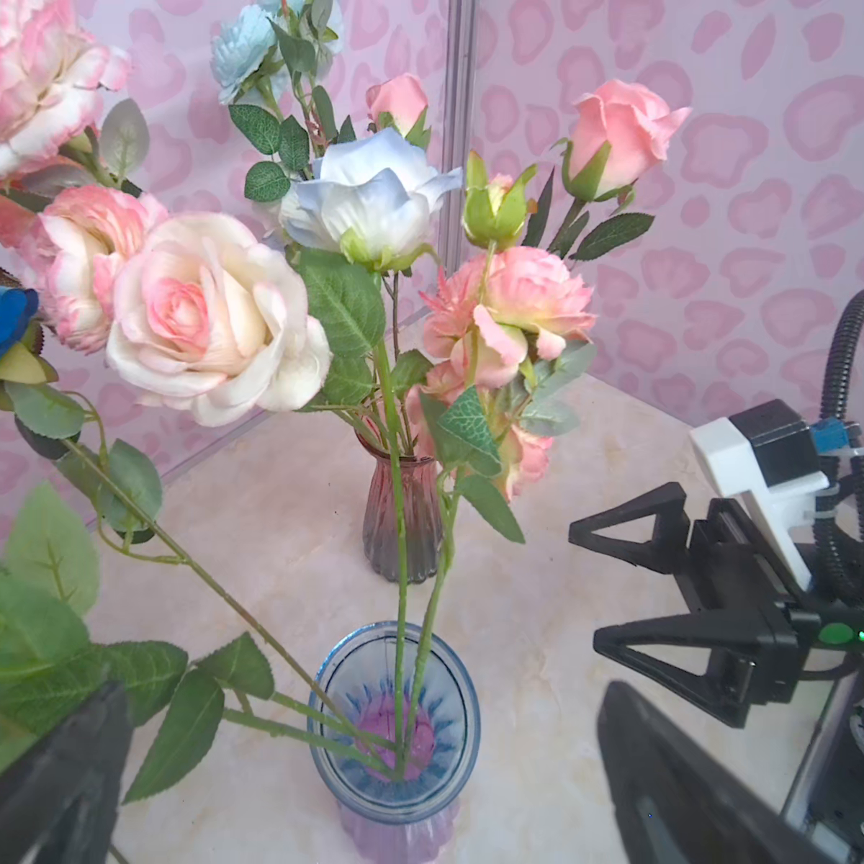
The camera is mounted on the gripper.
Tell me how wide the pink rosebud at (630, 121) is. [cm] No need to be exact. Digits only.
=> 5
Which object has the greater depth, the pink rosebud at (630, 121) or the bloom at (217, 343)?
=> pink rosebud
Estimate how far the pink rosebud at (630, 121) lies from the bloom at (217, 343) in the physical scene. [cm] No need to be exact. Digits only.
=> 26
